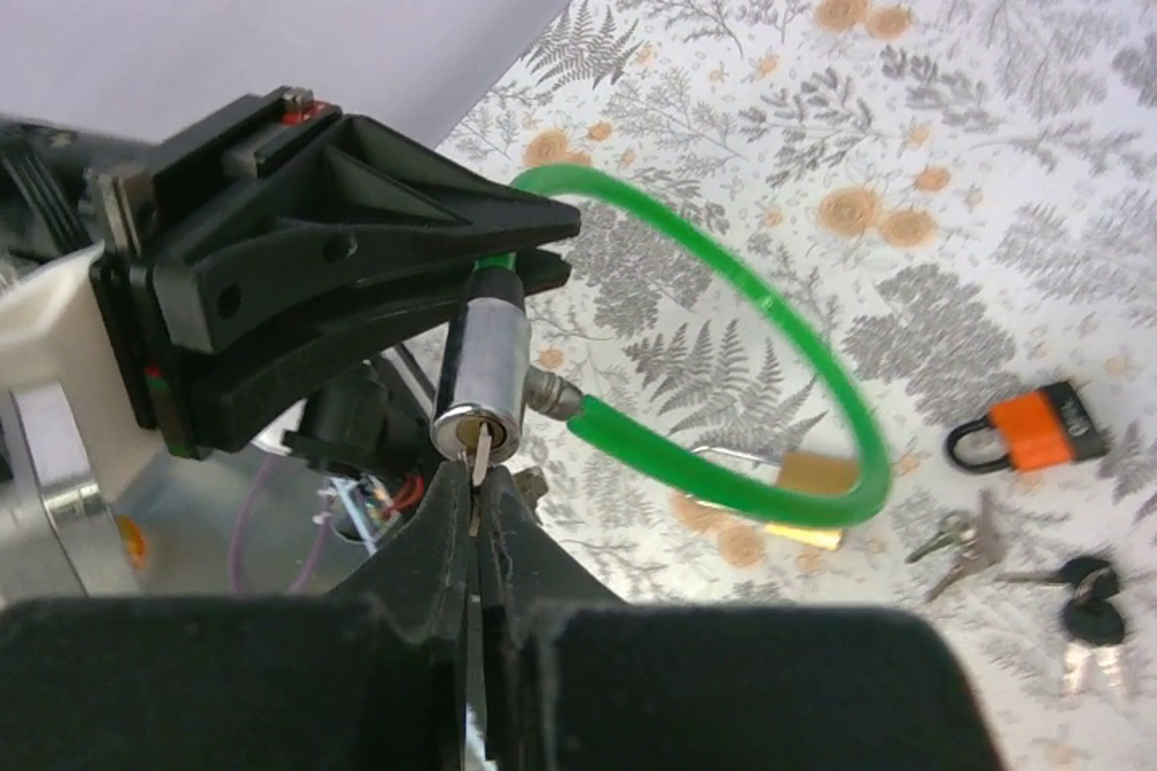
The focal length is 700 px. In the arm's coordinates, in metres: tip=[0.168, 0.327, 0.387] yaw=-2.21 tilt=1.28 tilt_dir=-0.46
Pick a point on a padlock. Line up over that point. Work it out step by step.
Padlock: pixel (1040, 421)
Where the gripper would land: (773, 595)
Error right in the image ≈ 0.161 m
Error up in the image ≈ 0.089 m
Image right, in the arm's axes = (cos(yaw), sin(yaw)) = (cos(-2.21), sin(-2.21)) = (-0.597, -0.803)
Image up, in the arm's axes = (-sin(yaw), cos(yaw)) = (0.803, -0.597)
Move = error right × image right + error up × image up = 0.161 × (-0.597, -0.803) + 0.089 × (0.803, -0.597) = (-0.025, -0.182) m
Target = tip + move = (0.168, 0.327) + (-0.025, -0.182) = (0.143, 0.145) m
Distance to move = √((-0.025)² + (-0.182)²) = 0.184 m
Lined up before the move (within 0.02 m)? 0.184 ≥ 0.02, so no
